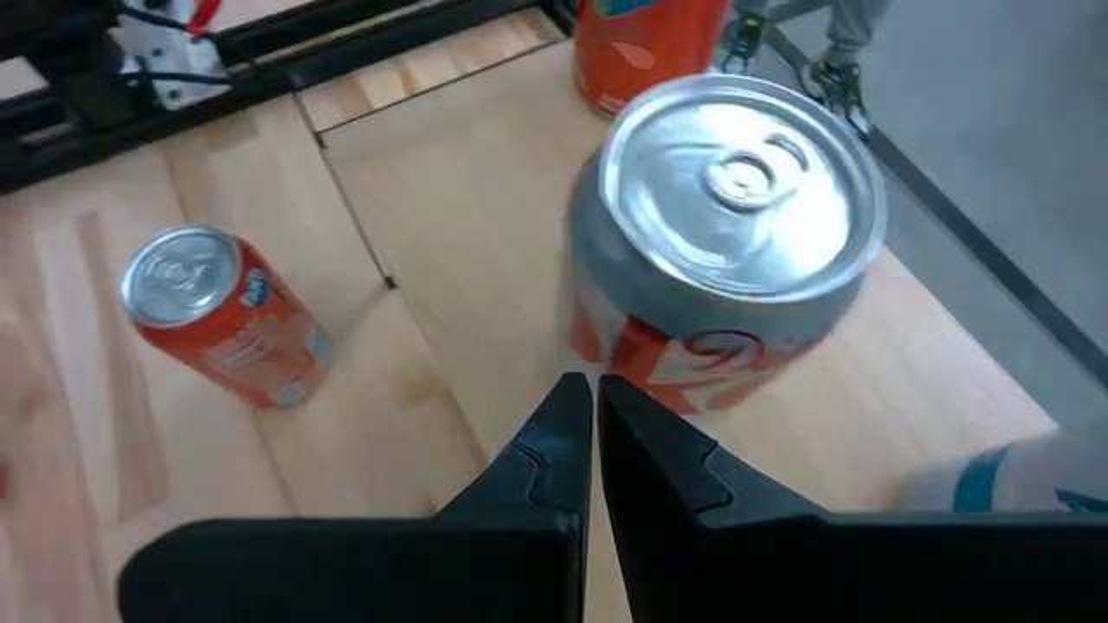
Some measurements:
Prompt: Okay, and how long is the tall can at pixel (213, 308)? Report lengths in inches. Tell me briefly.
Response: It's 4.7 inches long.

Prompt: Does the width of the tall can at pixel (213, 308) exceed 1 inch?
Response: yes

